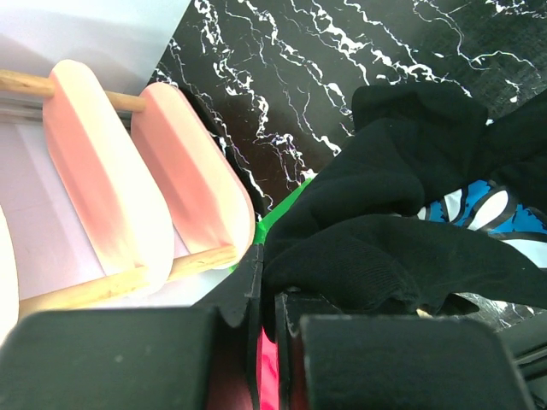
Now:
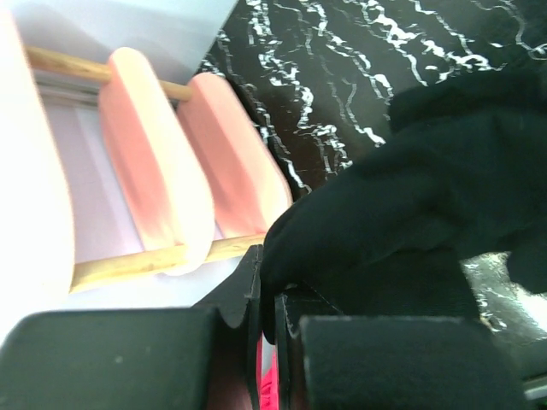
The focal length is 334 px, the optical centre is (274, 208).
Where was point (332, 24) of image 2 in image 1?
[283, 33]
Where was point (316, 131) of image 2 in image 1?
[275, 141]
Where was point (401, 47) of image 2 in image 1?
[351, 56]
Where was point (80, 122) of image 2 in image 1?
[23, 139]
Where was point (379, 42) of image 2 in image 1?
[331, 51]
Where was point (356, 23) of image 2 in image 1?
[307, 32]
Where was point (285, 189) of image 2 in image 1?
[246, 199]
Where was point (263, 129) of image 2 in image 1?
[221, 139]
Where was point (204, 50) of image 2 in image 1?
[156, 59]
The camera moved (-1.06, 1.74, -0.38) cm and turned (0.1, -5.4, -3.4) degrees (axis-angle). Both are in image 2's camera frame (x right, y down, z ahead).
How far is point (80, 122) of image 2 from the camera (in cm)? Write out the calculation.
Match in image 1: (23, 139)
Lens distortion: small
Corrected for the turn = (23, 139) rotated by (-0.1, 5.4, 3.4) degrees = (73, 131)
Parallax in y = 131 - 122 = 9 px, too small to triangulate
Depth by eye ~ 59.2 cm
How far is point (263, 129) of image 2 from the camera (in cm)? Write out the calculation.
Match in image 1: (221, 139)
Lens distortion: small
Corrected for the turn = (221, 139) rotated by (-0.1, 5.4, 3.4) degrees = (257, 138)
Parallax in y = 138 - 129 = 9 px, too small to triangulate
Depth by eye ~ 60.5 cm
